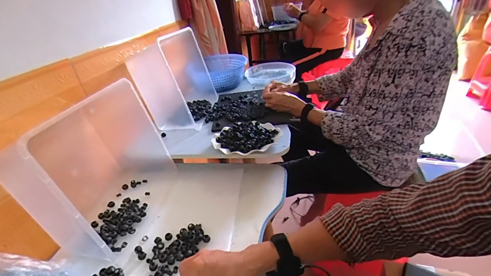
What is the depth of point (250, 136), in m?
0.68
